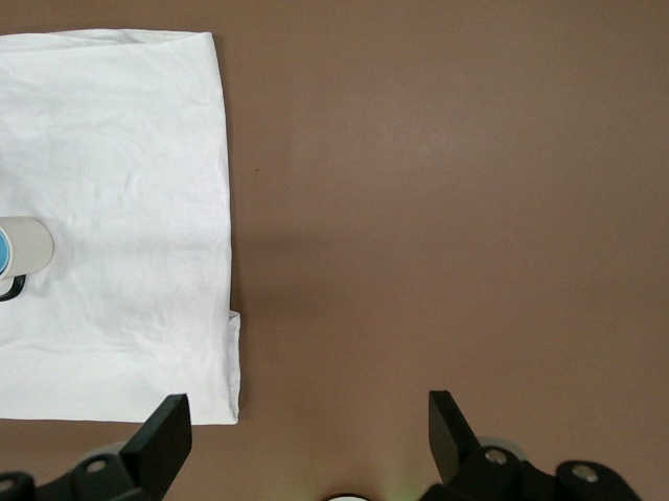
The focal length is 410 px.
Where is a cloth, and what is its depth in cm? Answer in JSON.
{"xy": [115, 136], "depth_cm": 59.4}
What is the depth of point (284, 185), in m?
0.61
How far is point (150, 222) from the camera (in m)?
0.61
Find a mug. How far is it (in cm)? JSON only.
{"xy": [29, 247], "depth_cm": 56.3}
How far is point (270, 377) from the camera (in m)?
0.66
